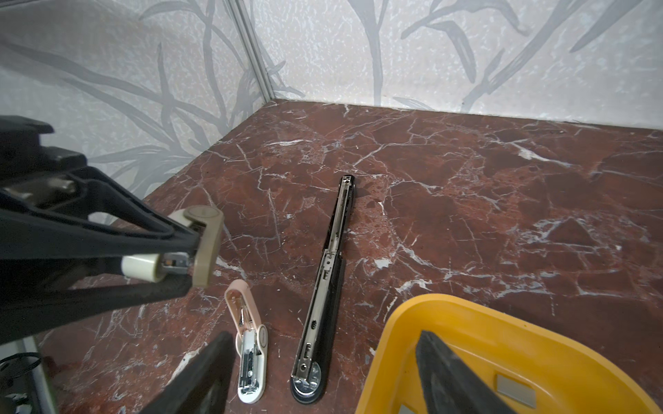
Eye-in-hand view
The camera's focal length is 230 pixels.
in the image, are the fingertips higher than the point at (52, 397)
yes
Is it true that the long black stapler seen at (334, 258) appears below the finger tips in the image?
no
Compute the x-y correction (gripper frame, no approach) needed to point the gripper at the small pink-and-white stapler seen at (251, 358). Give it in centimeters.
7.5 cm to the left, 16.1 cm down
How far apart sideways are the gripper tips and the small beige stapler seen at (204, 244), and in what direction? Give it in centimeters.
6.7 cm to the left
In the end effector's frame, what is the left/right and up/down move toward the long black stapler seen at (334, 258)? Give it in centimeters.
1.7 cm to the right, 9.5 cm down
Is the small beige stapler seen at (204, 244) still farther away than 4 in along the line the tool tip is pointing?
no
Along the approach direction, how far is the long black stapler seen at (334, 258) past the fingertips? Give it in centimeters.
17.2 cm
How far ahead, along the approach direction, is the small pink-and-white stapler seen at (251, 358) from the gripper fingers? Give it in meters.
0.096 m
